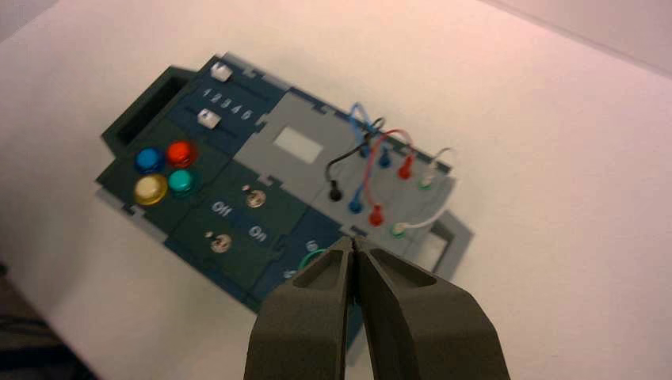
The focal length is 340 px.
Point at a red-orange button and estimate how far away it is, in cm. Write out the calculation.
Position in the image: (181, 153)
Endpoints: (181, 141), (181, 167)
Size in the image = 167 - 141 = 26 px
Real size ~ 2.7 cm
Distance from the camera = focal length * real size / size in the image = 340 * 2.7 / 26 = 35.3 cm
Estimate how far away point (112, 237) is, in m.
0.419
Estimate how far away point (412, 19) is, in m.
0.526
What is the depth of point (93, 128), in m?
0.482
